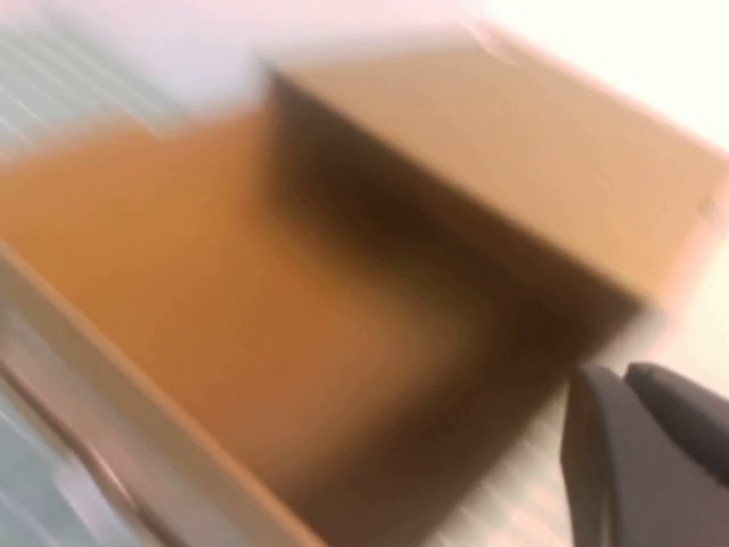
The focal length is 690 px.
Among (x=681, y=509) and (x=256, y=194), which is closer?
(x=681, y=509)

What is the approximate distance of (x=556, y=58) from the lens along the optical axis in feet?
1.947

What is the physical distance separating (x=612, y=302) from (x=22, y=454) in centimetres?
37.8

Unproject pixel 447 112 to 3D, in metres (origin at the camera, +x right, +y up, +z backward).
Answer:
(0.058, 0.107, -0.438)

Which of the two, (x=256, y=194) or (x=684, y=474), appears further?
(x=256, y=194)

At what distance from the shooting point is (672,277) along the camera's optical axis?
360mm

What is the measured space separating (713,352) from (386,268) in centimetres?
33.4

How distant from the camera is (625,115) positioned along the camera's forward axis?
55.2 cm

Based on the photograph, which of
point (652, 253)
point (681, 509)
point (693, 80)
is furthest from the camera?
point (693, 80)

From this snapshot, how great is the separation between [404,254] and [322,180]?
3.16 inches

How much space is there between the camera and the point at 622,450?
81 mm

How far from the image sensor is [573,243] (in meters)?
0.361

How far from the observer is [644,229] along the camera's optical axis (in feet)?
1.272

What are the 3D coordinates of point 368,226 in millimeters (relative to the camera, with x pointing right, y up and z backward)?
(10, 41, -506)

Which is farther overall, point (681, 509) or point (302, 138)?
point (302, 138)

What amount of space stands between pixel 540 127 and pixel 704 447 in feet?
1.346

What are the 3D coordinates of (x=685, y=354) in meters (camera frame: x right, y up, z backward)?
(0.305, -0.068, -0.644)

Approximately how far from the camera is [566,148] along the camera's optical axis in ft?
1.491

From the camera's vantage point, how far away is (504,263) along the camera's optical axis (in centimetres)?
45.4

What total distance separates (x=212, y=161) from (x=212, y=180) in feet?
0.048

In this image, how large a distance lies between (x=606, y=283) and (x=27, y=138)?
1.876 ft

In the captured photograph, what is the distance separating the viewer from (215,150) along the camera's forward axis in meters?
0.435

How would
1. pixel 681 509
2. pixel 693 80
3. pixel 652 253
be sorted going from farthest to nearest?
1. pixel 693 80
2. pixel 652 253
3. pixel 681 509
